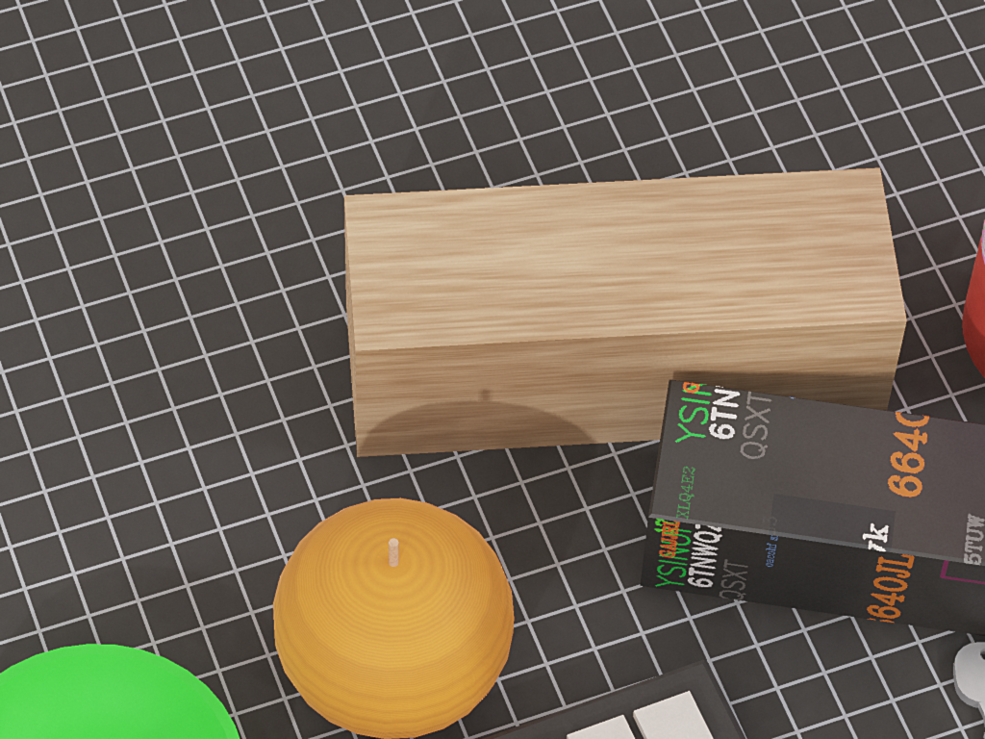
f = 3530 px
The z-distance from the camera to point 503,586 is 92 centimetres.
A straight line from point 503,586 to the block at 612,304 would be 9 centimetres long.
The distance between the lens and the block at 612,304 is 95 centimetres.
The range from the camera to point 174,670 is 93 centimetres.
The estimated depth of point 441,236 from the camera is 96 centimetres.
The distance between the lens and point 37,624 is 95 centimetres.
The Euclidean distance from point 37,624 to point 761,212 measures 23 centimetres.
